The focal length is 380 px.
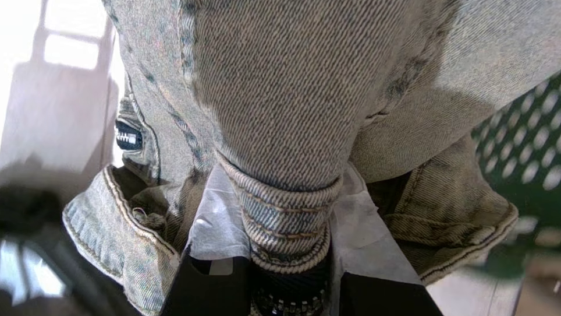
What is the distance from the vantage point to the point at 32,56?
1.771 ft

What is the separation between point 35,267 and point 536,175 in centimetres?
52.6

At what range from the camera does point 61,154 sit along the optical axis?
21.91 inches

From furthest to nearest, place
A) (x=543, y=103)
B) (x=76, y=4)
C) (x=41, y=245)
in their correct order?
(x=76, y=4) → (x=543, y=103) → (x=41, y=245)

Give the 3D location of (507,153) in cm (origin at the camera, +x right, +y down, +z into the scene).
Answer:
(25.9, -0.5, 45.7)

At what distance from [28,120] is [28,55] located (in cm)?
9.7

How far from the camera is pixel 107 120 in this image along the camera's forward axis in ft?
1.83

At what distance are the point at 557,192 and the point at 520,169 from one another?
0.05 metres

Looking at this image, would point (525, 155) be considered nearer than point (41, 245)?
No

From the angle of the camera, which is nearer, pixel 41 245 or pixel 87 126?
pixel 41 245

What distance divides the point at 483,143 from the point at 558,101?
0.335ft

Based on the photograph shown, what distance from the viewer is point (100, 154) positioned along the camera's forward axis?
22.09 inches

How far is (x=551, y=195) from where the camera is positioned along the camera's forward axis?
1.284ft

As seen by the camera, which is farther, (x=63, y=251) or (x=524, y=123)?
(x=524, y=123)

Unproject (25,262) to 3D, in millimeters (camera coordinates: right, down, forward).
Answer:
(-259, 105, 355)

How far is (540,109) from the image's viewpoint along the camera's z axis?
1.397 feet

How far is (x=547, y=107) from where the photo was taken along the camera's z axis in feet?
1.37

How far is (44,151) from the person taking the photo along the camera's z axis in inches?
21.83

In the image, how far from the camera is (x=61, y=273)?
0.36 meters

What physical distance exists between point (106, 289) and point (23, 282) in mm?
82

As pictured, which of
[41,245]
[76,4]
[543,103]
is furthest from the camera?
[76,4]

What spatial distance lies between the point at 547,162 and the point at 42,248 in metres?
0.52

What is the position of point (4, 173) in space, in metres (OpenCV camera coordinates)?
(-0.434, 0.024, 0.552)
